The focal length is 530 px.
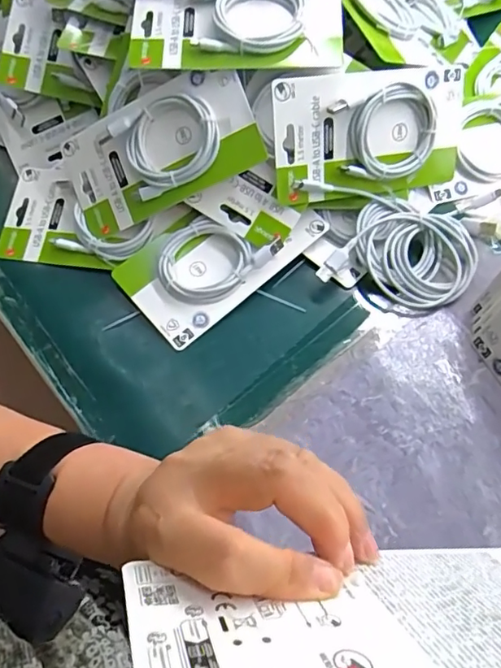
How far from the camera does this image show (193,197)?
1.545 ft

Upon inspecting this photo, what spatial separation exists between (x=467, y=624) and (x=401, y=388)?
0.255m

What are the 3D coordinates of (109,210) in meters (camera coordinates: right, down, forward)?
(-0.131, -0.114, 0.489)

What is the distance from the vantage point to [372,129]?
0.458 metres

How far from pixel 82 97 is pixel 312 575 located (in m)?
0.512

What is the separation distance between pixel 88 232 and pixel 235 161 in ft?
0.497

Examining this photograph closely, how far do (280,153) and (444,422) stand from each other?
257mm

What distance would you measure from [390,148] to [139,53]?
9.21 inches

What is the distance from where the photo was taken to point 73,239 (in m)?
0.490

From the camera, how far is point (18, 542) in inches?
11.09

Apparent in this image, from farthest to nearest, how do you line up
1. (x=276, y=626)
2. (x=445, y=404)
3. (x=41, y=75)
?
(x=41, y=75) → (x=445, y=404) → (x=276, y=626)

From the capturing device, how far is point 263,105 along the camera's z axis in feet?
1.482

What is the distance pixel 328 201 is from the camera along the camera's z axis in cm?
47.8

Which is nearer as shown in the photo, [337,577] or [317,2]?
[337,577]

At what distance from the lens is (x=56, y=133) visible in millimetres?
553

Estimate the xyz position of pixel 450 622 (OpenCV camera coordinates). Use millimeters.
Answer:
(69, 99, 181)

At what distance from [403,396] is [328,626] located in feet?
0.901

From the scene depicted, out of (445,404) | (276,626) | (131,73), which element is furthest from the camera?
(131,73)

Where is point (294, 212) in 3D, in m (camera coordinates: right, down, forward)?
(0.039, -0.108, 0.467)

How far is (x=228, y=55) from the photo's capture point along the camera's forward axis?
438 millimetres

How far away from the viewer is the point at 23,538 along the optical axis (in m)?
0.283

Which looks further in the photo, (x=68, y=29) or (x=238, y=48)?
(x=68, y=29)
